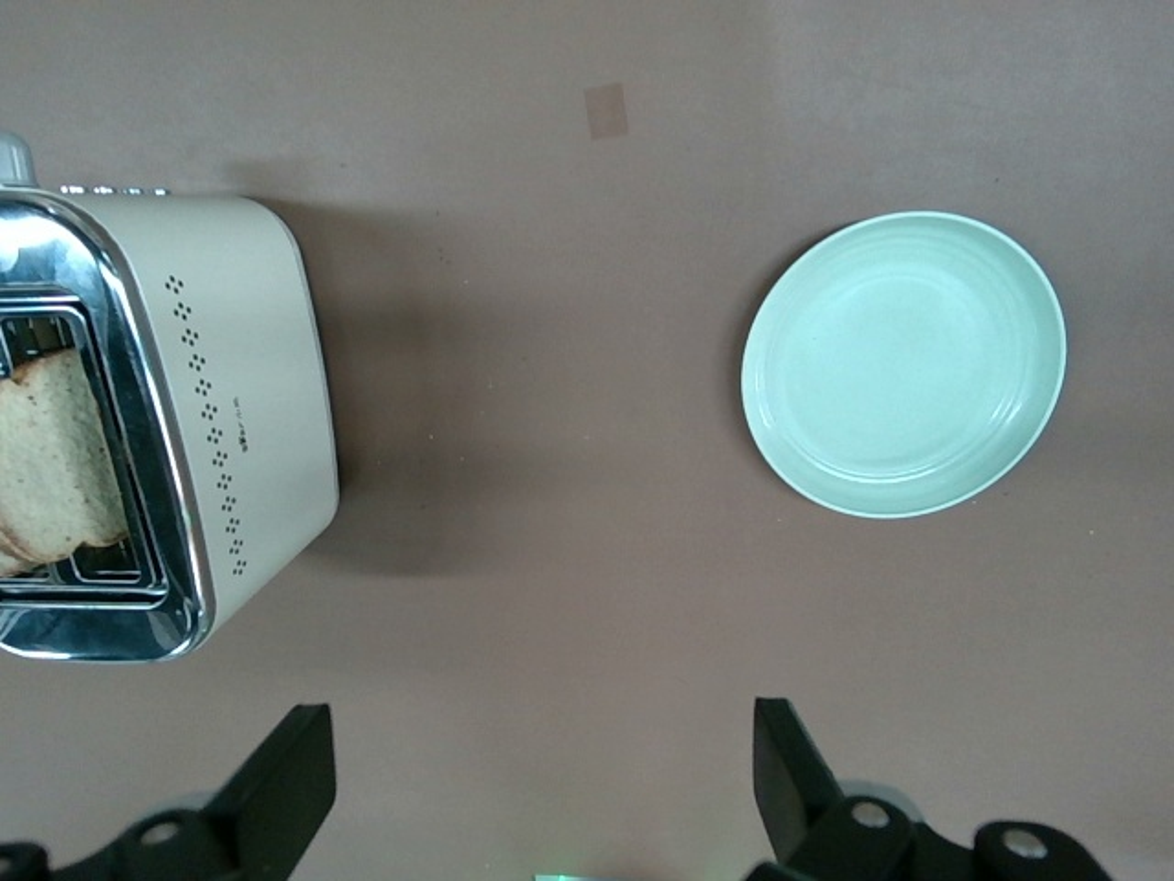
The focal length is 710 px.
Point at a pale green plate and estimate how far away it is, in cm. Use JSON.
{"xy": [903, 362], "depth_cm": 46.3}
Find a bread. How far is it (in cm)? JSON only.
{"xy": [59, 485], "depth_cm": 34.7}
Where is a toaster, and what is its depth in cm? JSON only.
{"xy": [177, 294], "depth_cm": 35.2}
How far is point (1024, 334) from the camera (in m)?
0.444
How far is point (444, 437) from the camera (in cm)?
52.2
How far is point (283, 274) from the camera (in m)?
0.446
